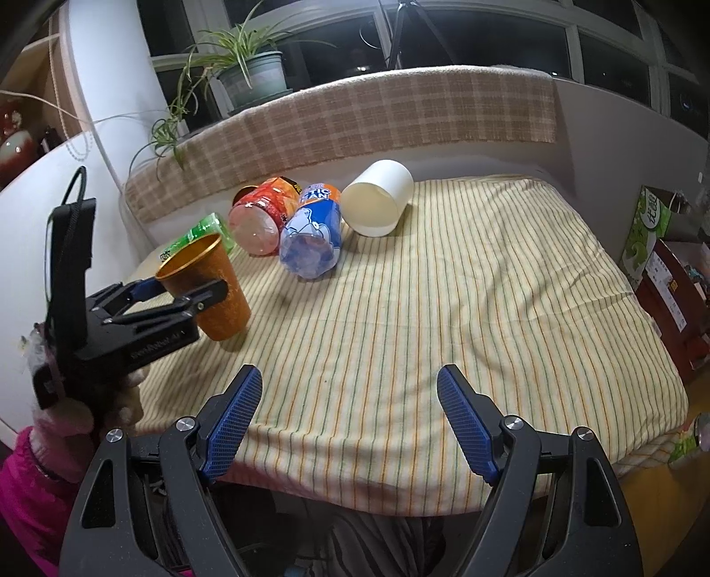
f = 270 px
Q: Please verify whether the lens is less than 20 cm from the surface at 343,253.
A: Nope
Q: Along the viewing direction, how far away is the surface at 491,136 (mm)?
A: That's 346 mm.
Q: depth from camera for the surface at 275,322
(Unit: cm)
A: The camera is 26.3 cm from the surface at 275,322.
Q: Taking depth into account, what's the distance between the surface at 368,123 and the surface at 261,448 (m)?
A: I get 0.439 m.
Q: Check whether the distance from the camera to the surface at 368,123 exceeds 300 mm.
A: Yep
